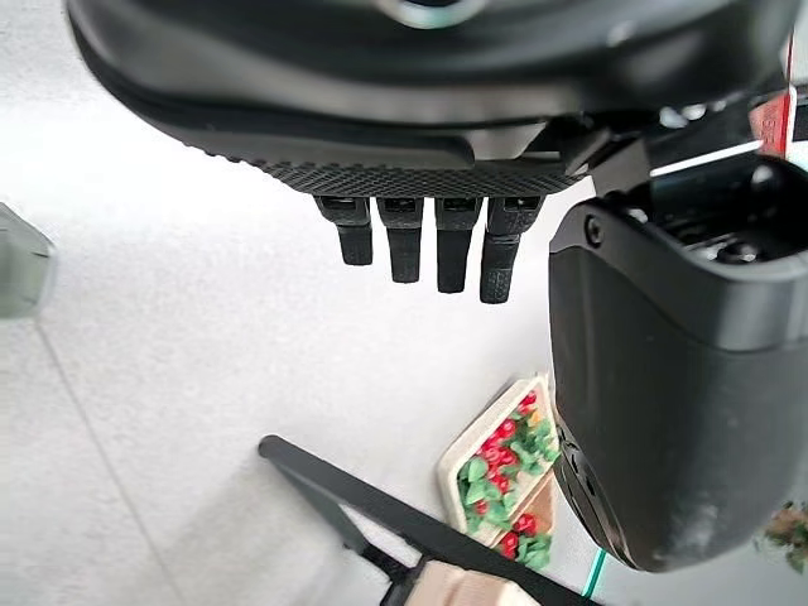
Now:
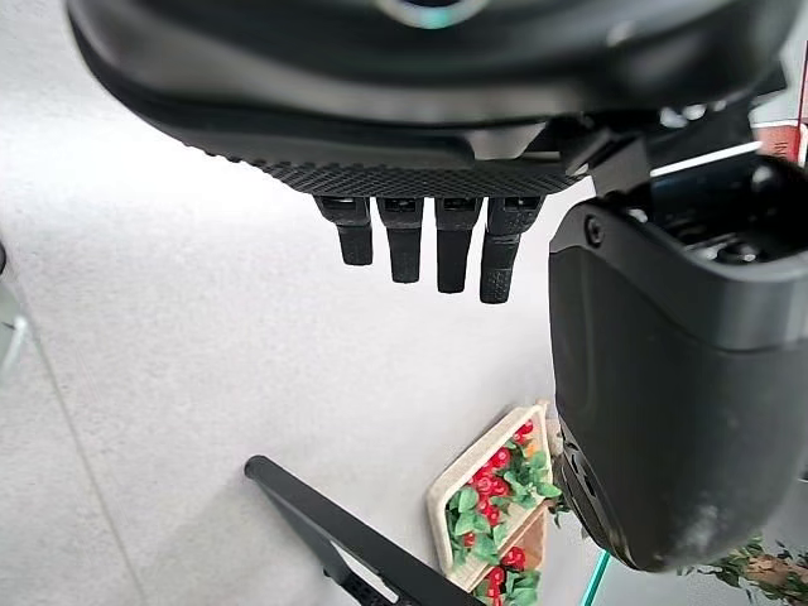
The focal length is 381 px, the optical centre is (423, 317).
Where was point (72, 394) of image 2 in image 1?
[81, 382]
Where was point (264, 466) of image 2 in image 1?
[277, 445]
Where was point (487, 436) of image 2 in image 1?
[492, 408]
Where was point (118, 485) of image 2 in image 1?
[134, 470]
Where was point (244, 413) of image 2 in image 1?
[252, 394]
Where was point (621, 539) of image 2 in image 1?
on the gripper
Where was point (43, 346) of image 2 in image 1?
[47, 336]
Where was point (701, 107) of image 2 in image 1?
on the gripper
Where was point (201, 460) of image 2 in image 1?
[214, 442]
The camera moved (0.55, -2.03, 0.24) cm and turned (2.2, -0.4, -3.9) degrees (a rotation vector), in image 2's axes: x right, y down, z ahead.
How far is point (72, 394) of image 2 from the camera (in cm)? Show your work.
Match in image 1: (81, 382)
Lens distortion: small
With the camera's turn undone = (81, 382) rotated by (-2.2, 0.4, 3.9) degrees = (80, 373)
Shift in y = 373 - 394 = -21 px
Pixels from centre = 373 - 317 = 56 px
Depth = (focal length * move down - pixels from centre * move ahead) / shift = (381 * (-2.03) - 56 * 0.24) / (-21) = (-773.43 - 13.44) / (-21) = -786.87 / (-21) = 37.5 cm
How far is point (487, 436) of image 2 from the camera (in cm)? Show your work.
Match in image 1: (492, 408)
Lens distortion: small
With the camera's turn undone = (492, 408) rotated by (-2.2, 0.4, 3.9) degrees = (489, 428)
Shift in y = 428 - 436 = -8 px, too small to triangulate
Estimated depth ~ 99.4 cm
